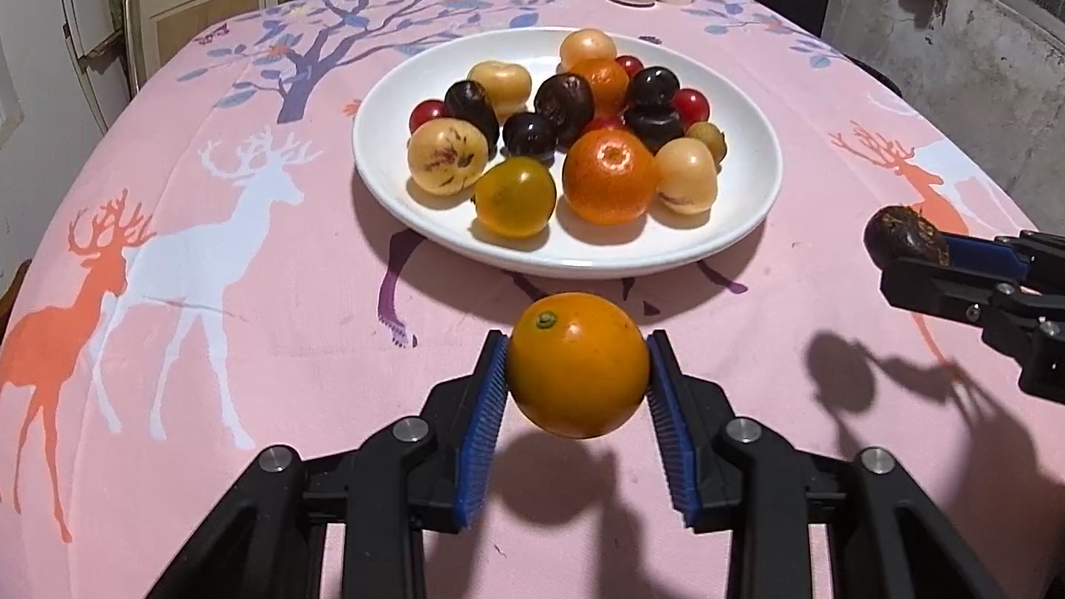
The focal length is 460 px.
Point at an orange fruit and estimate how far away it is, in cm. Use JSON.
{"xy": [579, 363], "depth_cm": 10.1}
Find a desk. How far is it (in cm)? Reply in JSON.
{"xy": [211, 352], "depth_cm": 15.7}
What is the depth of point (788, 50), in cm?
48.0
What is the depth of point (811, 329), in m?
0.205
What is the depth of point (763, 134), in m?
0.272
